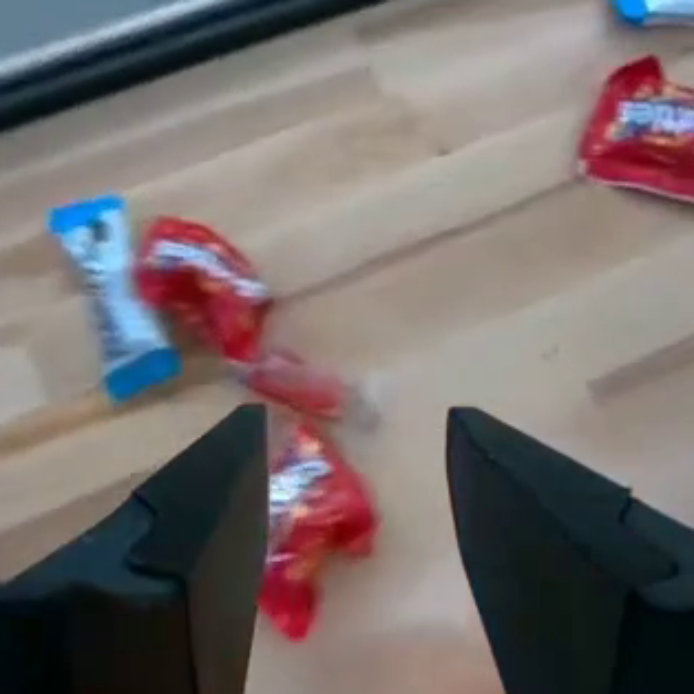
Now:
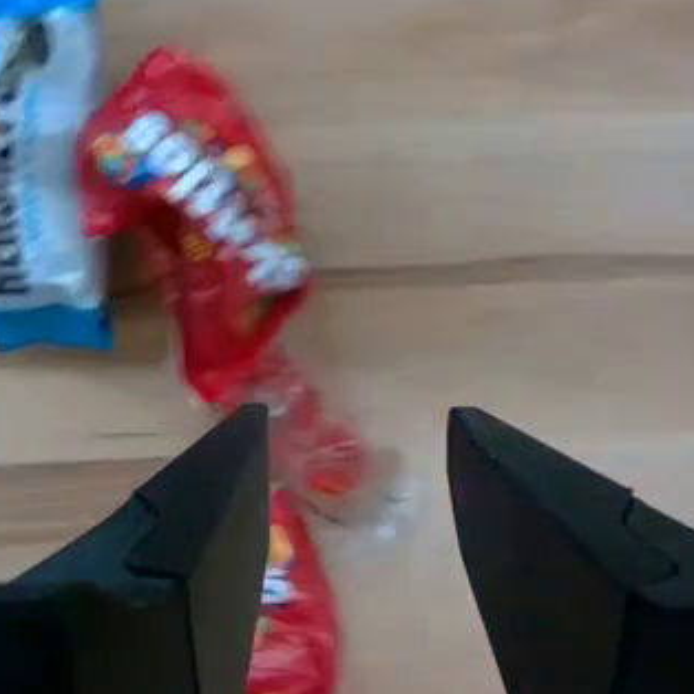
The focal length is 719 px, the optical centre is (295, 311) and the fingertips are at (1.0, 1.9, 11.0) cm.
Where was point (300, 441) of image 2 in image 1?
[299, 384]
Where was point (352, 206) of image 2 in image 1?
[283, 261]
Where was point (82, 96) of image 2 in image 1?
[129, 248]
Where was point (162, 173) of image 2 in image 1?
[180, 259]
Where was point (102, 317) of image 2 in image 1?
[172, 351]
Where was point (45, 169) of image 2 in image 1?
[120, 290]
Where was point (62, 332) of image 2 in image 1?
[153, 369]
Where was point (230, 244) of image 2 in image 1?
[223, 278]
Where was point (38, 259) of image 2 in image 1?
[130, 330]
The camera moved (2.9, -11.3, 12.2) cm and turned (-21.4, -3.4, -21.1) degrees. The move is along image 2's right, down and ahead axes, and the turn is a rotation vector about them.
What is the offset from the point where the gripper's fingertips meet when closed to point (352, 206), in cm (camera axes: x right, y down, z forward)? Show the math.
Same point in image 1: (283, 261)
Lens distortion: small
Without the rotation = (283, 261) rotated by (21.4, 3.4, 21.1) degrees = (400, -16)
Shift in y = -16 − 206 = -222 px
Pixels from centre = -16 − 311 = -327 px
Depth = (focal length × move down − pixels from centre × move ahead) / shift = (719 × (-11.3) − (-327) × 12.2) / (-222) = (-8124.7 − (-3989.4)) / (-222) = -4135.3 / (-222) = 18.6 cm
Right of the camera = (x − centre x) × depth / focal length = (352 − 295) × 18.6 / 719 = 1.5 cm
Down from the camera = (y − centre y) × depth / focal length = (206 − 311) × 18.6 / 719 = -2.7 cm
Offset = (right, down, depth) − fingertips = (1.5, -2.7, 18.6) − (1.0, 1.9, 11.0) = (0.5, -4.6, 7.6) cm
Would closing now pinch that exact spot? no
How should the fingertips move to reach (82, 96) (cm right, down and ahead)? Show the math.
Same point in image 1: (129, 248)
Lens distortion: small
Without the rotation = (129, 248) rotated by (21.4, 3.4, 21.1) degrees = (246, -95)
Shift in y = -95 − 96 = -191 px
Pixels from centre = -95 − 311 = -406 px
Depth = (focal length × move down − pixels from centre × move ahead) / shift = (719 × (-11.3) − (-406) × 12.2) / (-191) = (-8124.7 − (-4953.2)) / (-191) = -3171.5 / (-191) = 16.6 cm
Right of the camera = (x − centre x) × depth / focal length = (82 − 295) × 16.6 / 719 = -4.9 cm
Down from the camera = (y − centre y) × depth / focal length = (96 − 311) × 16.6 / 719 = -5.0 cm
Offset = (right, down, depth) − fingertips = (-4.9, -5.0, 16.6) − (1.0, 1.9, 11.0) = (-5.9, -6.9, 5.6) cm
Would closing now pinch that exact spot? no
